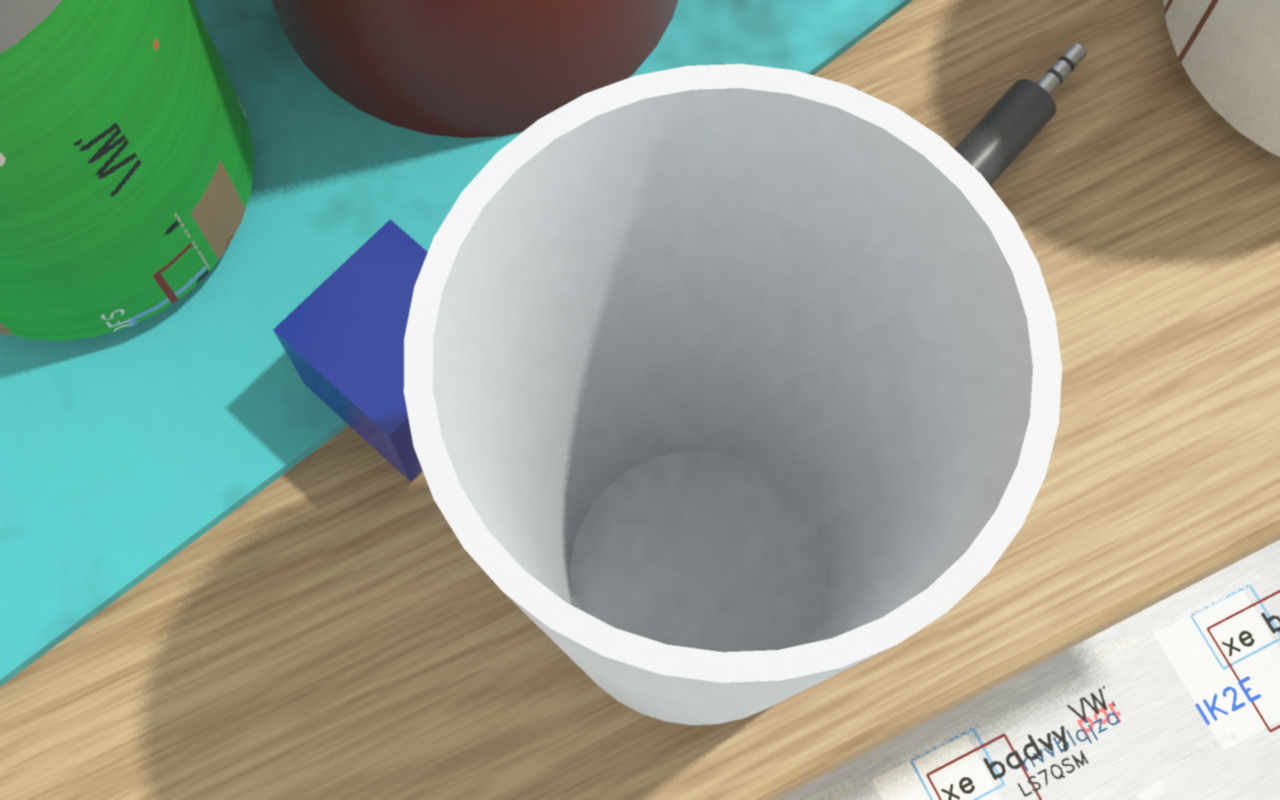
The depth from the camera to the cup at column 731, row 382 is 10.0 inches.
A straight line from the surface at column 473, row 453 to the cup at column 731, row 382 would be 2.8 inches long.
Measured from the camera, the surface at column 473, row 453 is 7.6 inches away.
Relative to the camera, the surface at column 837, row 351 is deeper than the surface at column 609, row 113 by 1.8 inches.
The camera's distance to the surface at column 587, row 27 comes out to 11.0 inches.
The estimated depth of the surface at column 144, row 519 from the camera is 11.0 inches.
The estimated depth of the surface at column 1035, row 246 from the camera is 11.7 inches.
